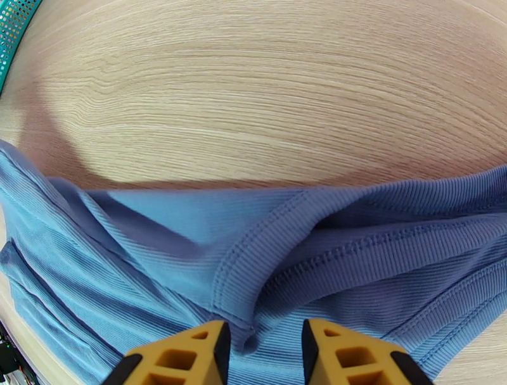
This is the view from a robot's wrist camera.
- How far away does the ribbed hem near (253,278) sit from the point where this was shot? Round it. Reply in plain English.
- I'd estimate 10 cm.
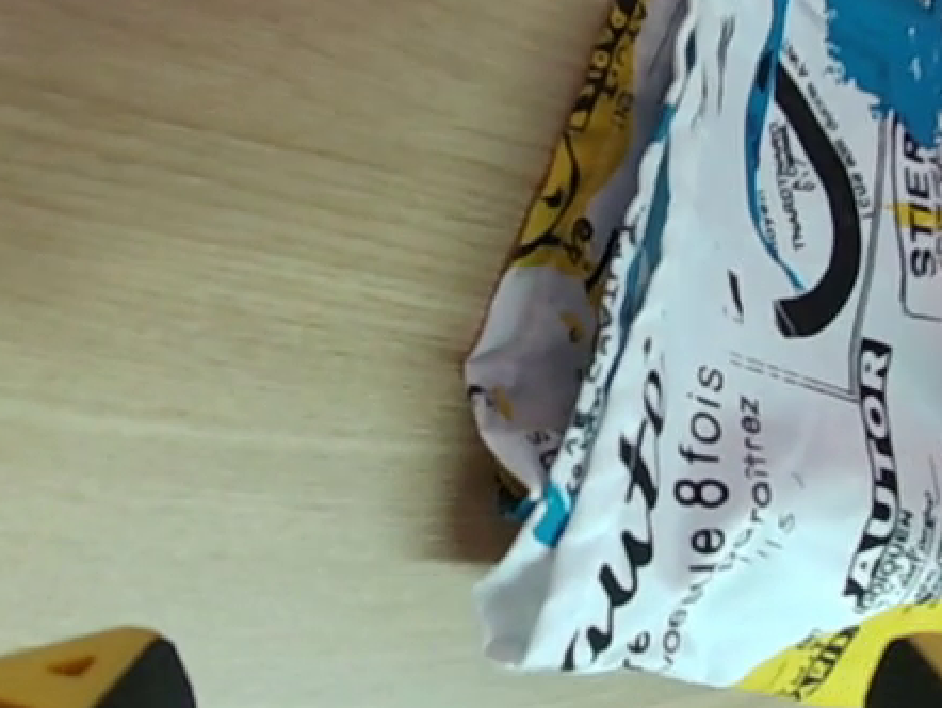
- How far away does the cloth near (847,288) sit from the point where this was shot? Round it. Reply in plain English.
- I'd estimate 22 cm.
